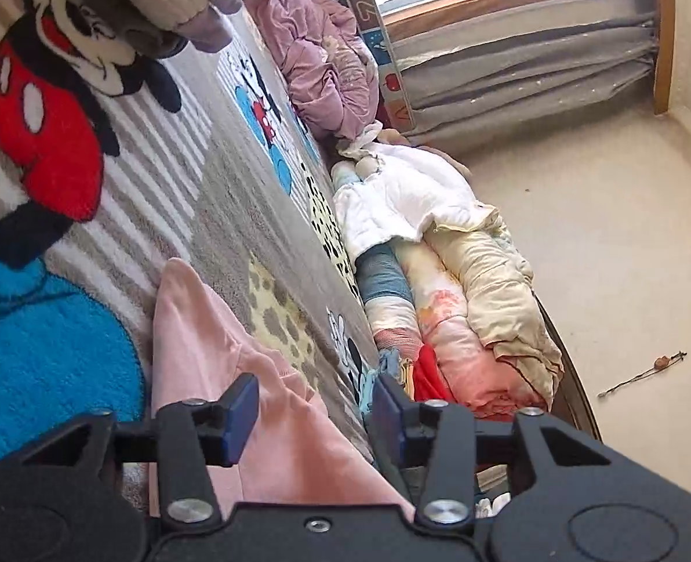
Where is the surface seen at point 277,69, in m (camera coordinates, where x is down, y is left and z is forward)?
(-0.608, 0.187, 1.131)

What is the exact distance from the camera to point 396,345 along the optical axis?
87.7 centimetres

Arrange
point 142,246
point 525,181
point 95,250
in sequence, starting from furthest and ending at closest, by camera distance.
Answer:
point 525,181
point 142,246
point 95,250

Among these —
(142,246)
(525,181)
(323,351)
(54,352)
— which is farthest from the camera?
(525,181)

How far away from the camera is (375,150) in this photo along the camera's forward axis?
58.05 inches

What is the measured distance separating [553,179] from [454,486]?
2111 millimetres

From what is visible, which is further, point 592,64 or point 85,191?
point 592,64

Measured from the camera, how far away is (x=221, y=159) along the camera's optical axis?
0.369 meters

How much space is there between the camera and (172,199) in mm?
255

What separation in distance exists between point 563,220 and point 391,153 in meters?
0.877

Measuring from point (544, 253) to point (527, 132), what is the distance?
2.452ft

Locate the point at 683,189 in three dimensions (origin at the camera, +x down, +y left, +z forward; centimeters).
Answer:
(-43.6, -162.6, 156.4)

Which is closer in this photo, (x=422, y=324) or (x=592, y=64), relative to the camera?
(x=422, y=324)

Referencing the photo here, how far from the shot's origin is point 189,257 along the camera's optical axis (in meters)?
0.253

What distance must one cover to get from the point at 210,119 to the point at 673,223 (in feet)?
6.396

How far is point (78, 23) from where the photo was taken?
0.621 ft

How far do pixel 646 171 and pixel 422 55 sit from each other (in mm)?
1223

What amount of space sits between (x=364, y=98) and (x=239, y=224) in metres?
1.189

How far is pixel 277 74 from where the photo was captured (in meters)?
1.091

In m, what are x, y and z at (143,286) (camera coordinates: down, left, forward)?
(0.002, 0.098, 0.194)

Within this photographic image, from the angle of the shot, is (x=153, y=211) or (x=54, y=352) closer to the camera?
(x=54, y=352)

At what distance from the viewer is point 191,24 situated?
0.847 feet

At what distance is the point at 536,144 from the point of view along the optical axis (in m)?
2.015
